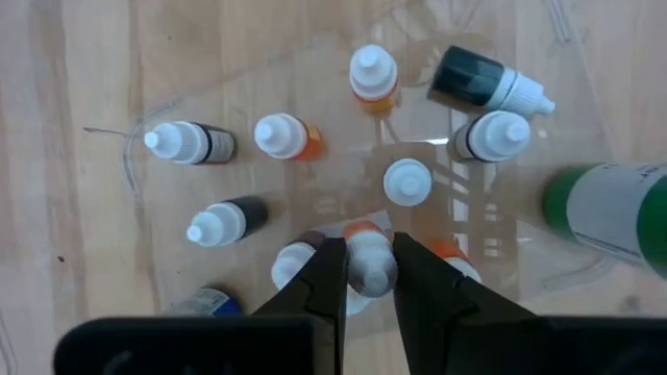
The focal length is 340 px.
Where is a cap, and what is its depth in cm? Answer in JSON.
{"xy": [409, 180], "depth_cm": 12.2}
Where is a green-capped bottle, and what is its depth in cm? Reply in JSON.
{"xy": [606, 198], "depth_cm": 10.4}
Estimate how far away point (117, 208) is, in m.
0.187
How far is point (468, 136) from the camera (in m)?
0.127
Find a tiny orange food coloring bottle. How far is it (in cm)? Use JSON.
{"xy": [288, 139], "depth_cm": 12.4}
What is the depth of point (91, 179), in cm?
18.9
